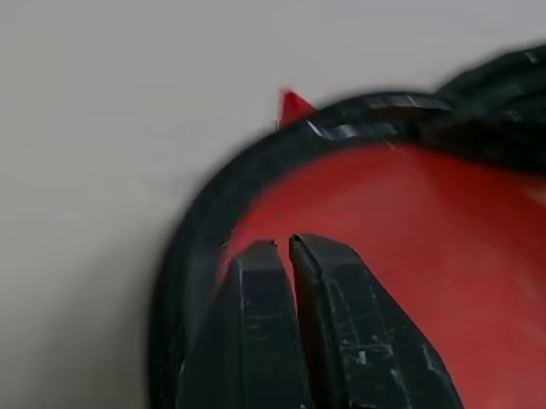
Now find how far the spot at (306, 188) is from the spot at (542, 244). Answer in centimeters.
7.4
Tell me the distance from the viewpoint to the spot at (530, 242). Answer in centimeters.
17.5
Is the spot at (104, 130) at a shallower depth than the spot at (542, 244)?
no
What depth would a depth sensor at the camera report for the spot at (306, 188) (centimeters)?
16.2
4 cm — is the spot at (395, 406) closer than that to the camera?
no
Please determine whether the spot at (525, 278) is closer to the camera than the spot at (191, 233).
no
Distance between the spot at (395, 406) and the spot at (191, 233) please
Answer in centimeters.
8.7
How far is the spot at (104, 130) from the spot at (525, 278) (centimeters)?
15.0
